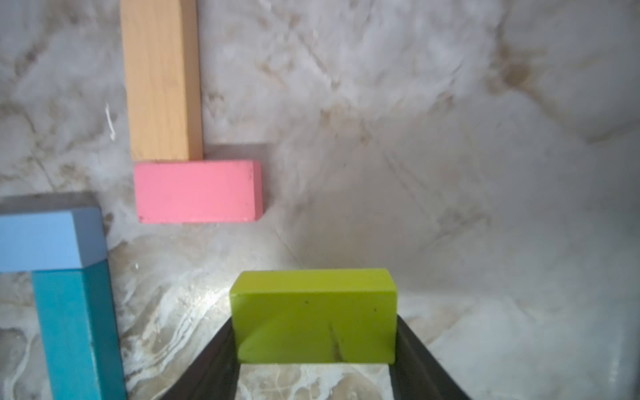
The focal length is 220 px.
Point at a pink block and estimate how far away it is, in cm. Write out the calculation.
Pixel: (198, 190)
Opposite edges: (197, 161), (199, 222)
Span in the image = sqrt((199 - 197)**2 + (222 - 161)**2) = 61 px
Actual span ~ 2.8 cm
Depth = focal length * actual span / span in the image = 220 * 2.8 / 61 = 10.1 cm
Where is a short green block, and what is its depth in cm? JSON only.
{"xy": [312, 297], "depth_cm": 8.0}
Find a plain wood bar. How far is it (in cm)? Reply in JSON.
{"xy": [160, 80], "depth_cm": 10.7}
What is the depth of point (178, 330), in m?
0.134
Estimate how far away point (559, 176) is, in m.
0.118
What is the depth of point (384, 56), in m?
0.115
